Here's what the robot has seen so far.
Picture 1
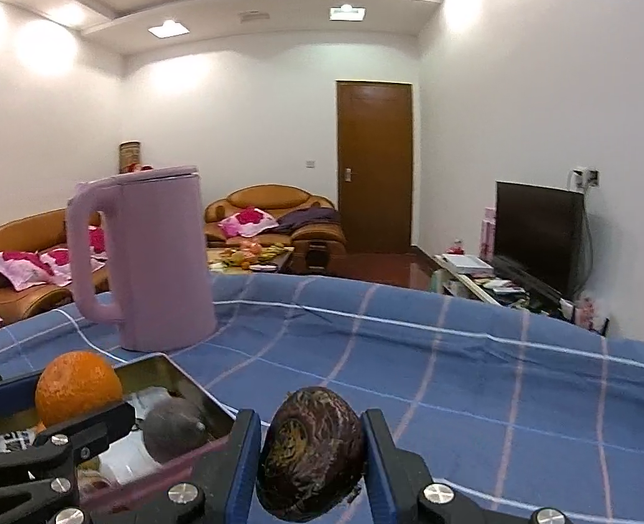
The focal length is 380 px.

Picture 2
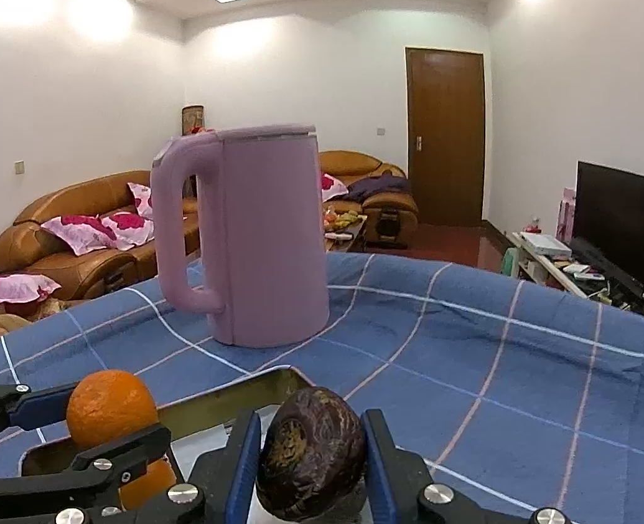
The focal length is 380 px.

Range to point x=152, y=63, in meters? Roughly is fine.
The camera is 3.5 meters from point x=152, y=63.
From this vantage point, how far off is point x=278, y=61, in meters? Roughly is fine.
About 4.0 meters from the camera.
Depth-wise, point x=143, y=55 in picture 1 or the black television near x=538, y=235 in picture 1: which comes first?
Going with the black television near x=538, y=235 in picture 1.
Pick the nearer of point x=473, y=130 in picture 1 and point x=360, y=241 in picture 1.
Point x=473, y=130 in picture 1, by the look of it.
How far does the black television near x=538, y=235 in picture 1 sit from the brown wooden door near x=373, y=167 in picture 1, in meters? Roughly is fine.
About 3.0 meters, straight-line.
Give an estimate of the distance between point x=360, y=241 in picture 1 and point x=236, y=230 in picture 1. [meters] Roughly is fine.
I'd say 1.6 meters.
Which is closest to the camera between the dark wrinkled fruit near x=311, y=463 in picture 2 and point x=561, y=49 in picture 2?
The dark wrinkled fruit near x=311, y=463 in picture 2, it seems.
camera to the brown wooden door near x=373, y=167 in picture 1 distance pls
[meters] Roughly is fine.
About 4.3 meters from the camera.
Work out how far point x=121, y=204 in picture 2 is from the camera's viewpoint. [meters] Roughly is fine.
Somewhere near 2.8 meters.
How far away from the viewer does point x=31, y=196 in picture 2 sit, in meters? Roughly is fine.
The camera is 2.2 meters from point x=31, y=196 in picture 2.
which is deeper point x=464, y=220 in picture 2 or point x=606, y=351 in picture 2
Probably point x=464, y=220 in picture 2.
